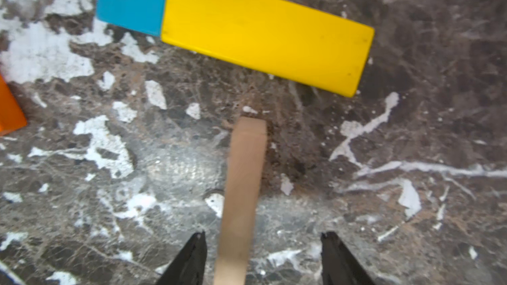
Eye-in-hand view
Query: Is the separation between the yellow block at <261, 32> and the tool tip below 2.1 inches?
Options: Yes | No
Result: No
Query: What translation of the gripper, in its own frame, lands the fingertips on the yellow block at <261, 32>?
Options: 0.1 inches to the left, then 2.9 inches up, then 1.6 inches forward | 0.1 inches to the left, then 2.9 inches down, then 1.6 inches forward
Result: 0.1 inches to the left, then 2.9 inches up, then 1.6 inches forward
